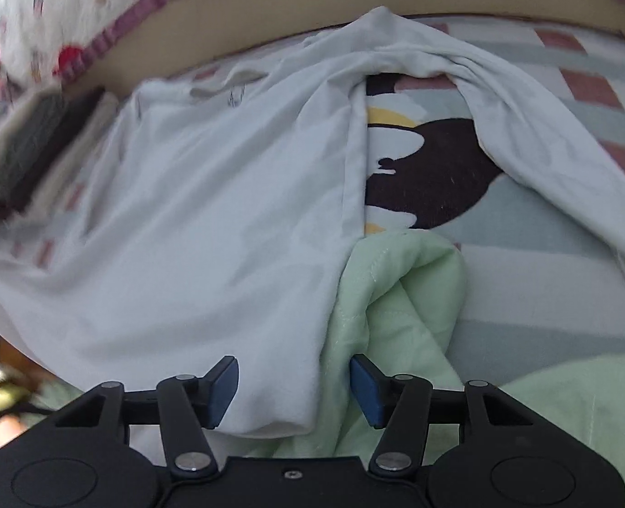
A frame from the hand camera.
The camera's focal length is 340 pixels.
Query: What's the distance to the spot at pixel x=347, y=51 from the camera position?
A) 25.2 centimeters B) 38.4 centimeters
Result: B
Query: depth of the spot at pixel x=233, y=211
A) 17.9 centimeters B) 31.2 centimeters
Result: B
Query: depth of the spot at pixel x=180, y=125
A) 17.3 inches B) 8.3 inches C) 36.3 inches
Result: A
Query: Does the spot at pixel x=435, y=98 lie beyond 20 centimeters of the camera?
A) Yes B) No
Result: A
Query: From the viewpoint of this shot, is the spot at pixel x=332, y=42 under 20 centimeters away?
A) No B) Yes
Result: A
